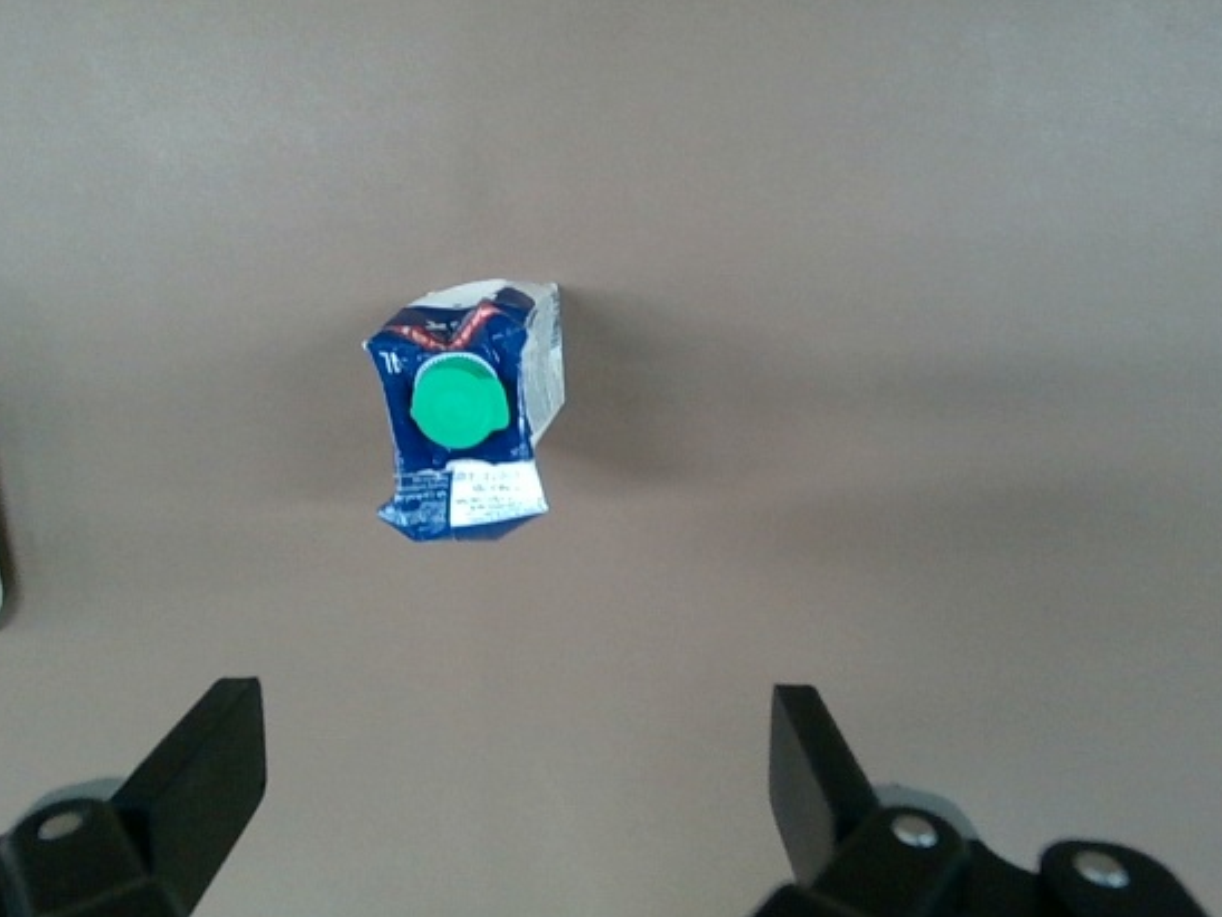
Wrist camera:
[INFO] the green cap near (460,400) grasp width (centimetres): 3.2
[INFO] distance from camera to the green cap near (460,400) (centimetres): 29.6
